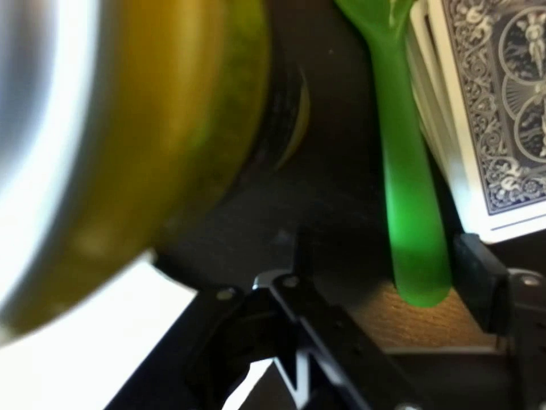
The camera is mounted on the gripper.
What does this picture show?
A black gripper is near a green utensil handle, with a stack of ornately backed playing cards to the right and a blurry yellow and silver object close to the camera on the left.
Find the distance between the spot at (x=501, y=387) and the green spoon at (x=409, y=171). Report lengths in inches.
distance from the spot at (x=501, y=387) to the green spoon at (x=409, y=171) is roughly 3.3 inches
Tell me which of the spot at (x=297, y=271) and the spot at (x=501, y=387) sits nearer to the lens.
In the comparison between the spot at (x=297, y=271) and the spot at (x=501, y=387), the closer to the camera is the spot at (x=501, y=387).
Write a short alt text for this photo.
A robot gripper's view of a green plastic utensil beside a deck of playing cards on a dark surface.
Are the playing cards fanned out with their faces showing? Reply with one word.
No
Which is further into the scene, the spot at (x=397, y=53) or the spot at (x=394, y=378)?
Of the spot at (x=397, y=53) and the spot at (x=394, y=378), the one farther from the camera is the spot at (x=397, y=53).
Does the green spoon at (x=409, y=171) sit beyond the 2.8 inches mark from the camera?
yes
